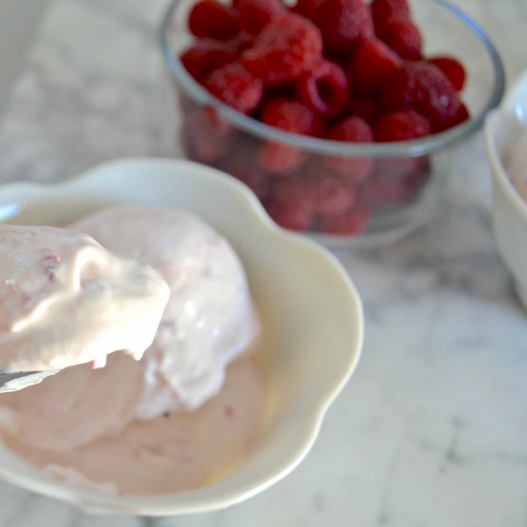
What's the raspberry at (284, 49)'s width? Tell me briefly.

To fit around the raspberry at (284, 49), the fingers should spread 0.02 m.

